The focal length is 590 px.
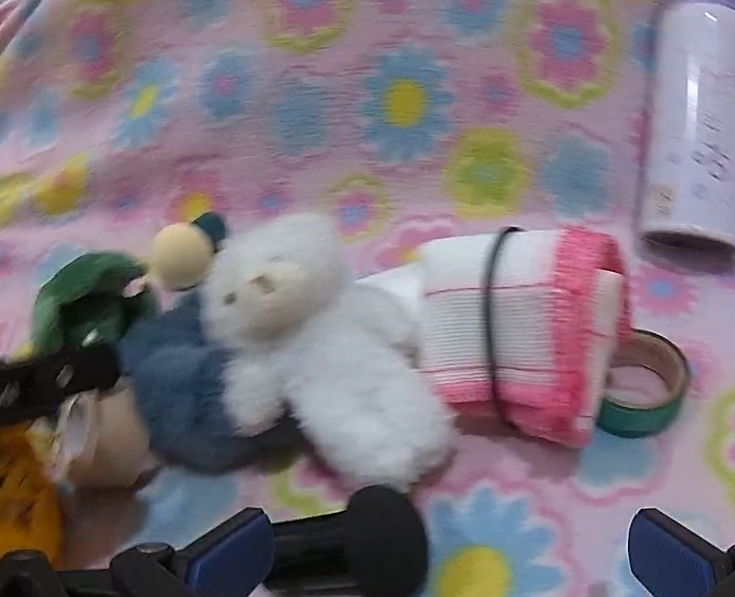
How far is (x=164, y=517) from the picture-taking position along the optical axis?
226 millimetres

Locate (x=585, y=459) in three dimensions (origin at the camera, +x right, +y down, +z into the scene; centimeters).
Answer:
(8.6, 6.4, 21.9)

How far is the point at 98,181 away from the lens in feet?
1.31

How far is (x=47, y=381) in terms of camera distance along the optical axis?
0.18 meters

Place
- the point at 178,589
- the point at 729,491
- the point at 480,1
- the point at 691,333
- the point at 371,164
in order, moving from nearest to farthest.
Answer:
the point at 178,589
the point at 729,491
the point at 691,333
the point at 480,1
the point at 371,164

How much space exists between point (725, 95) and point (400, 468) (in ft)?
0.85

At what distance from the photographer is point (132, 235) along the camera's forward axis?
394 millimetres

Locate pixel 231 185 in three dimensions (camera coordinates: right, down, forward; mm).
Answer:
(-92, -77, 390)

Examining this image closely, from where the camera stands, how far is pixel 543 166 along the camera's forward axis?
0.34m

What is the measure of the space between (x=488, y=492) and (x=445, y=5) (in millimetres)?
278

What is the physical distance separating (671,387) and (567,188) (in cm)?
15.4

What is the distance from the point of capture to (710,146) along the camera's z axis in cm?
26.9

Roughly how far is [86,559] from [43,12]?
1.311ft

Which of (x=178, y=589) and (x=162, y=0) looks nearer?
(x=178, y=589)

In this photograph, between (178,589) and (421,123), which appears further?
(421,123)

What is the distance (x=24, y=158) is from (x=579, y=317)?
45.4 cm

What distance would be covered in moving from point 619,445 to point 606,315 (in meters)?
0.07

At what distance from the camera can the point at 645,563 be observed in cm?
10.8

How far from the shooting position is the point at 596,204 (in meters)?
0.34

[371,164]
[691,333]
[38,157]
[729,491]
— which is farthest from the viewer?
[38,157]

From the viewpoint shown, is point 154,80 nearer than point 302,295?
No

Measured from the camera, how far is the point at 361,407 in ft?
0.69

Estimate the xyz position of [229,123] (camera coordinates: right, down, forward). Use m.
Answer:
(-0.094, -0.118, 0.380)
